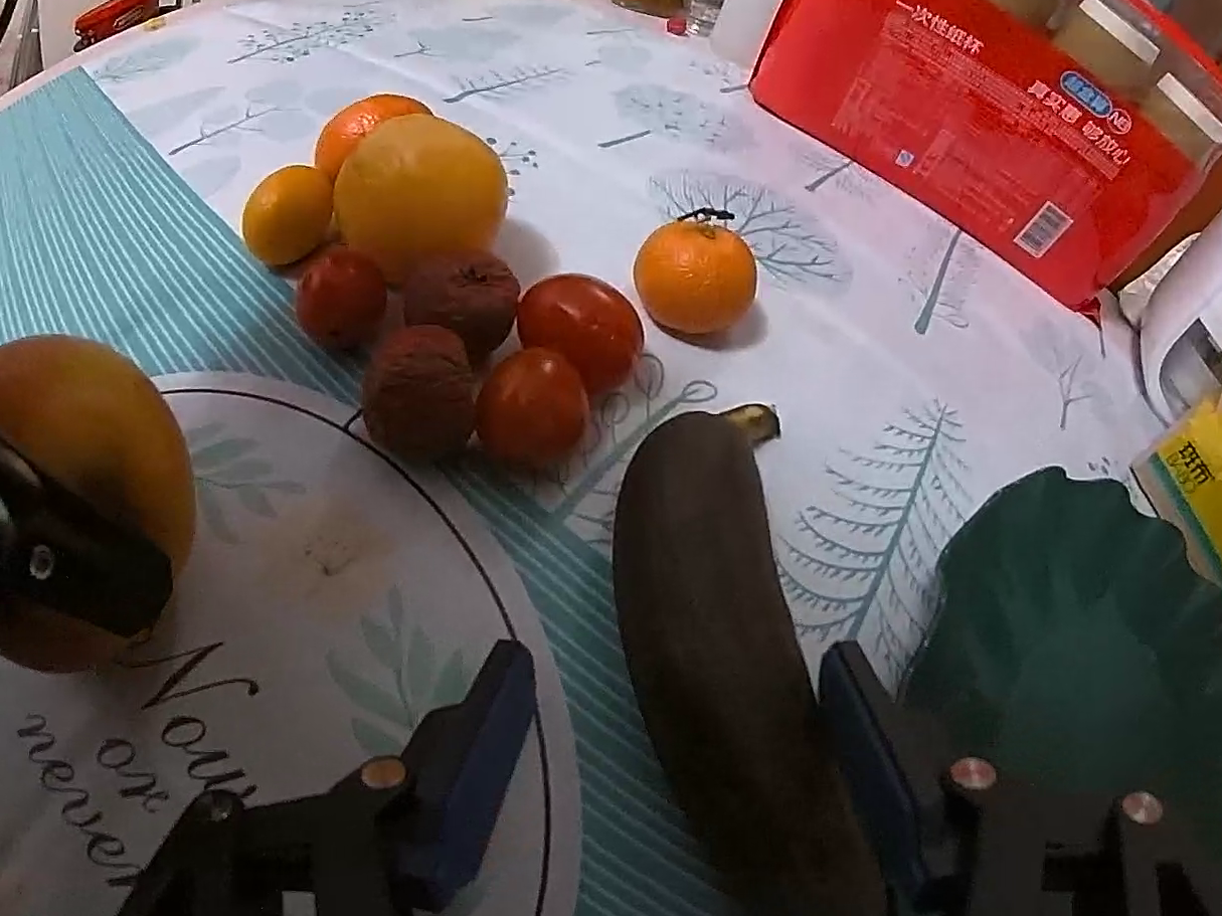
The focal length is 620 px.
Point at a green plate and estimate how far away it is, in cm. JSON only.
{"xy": [1078, 660], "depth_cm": 17.4}
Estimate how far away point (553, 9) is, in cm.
37.4
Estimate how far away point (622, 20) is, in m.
0.395
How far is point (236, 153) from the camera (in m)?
0.184
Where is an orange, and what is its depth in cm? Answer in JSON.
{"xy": [693, 269], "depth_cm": 17.6}
